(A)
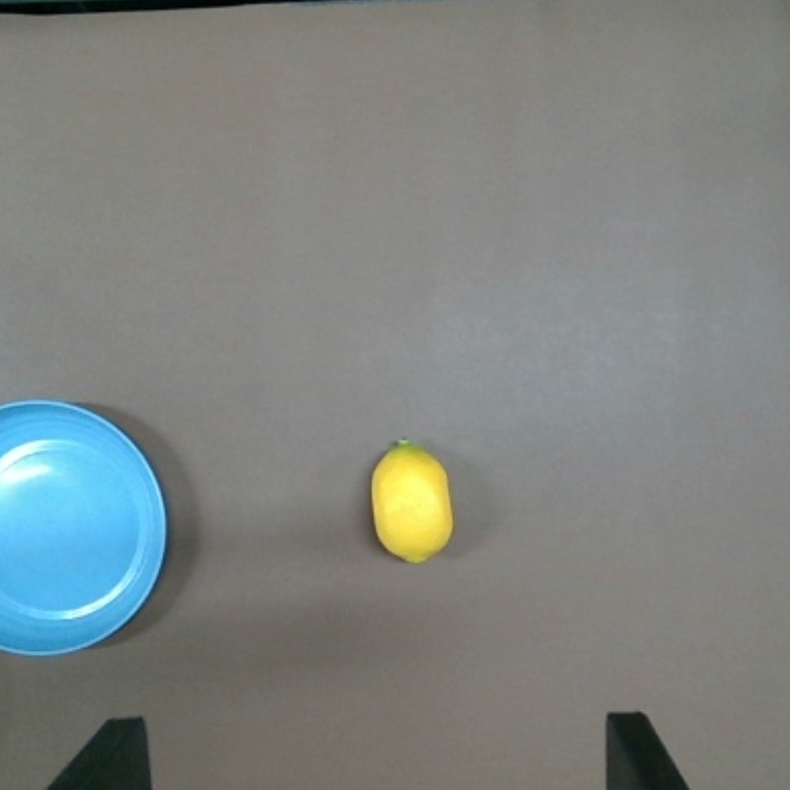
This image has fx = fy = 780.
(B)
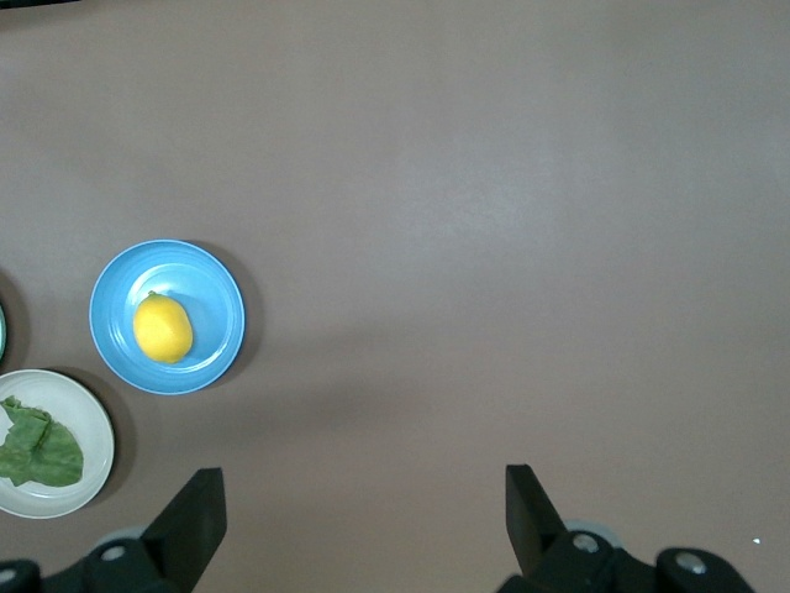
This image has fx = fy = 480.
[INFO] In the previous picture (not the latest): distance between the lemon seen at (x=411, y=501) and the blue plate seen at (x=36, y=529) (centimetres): 30.3
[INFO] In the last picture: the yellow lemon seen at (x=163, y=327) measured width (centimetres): 7.8
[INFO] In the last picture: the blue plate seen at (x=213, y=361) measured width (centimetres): 19.9
